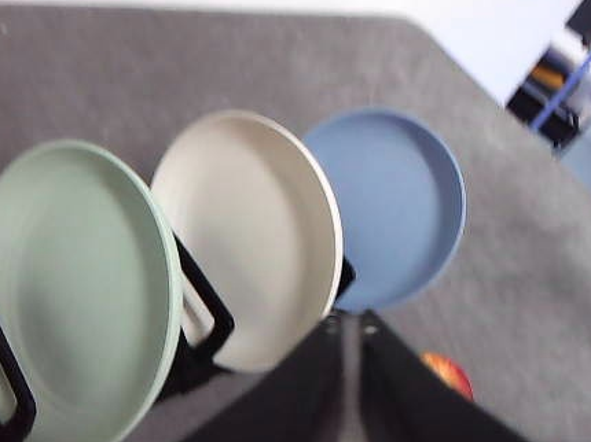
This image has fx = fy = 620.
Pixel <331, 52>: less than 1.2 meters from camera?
yes
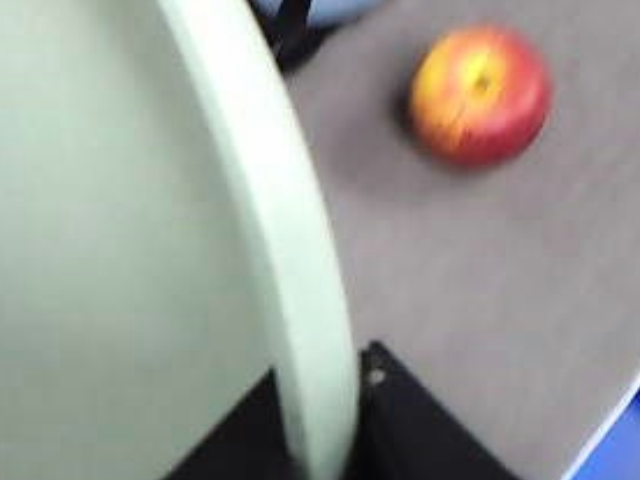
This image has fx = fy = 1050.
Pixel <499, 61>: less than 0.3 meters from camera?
no
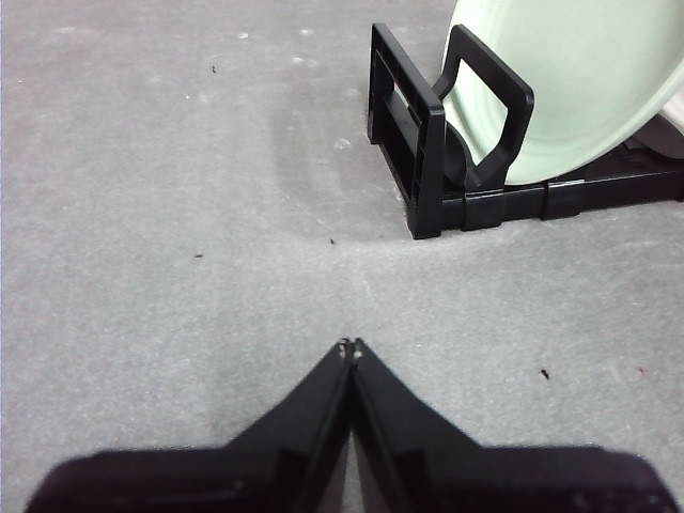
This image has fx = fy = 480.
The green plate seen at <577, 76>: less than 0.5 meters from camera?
yes
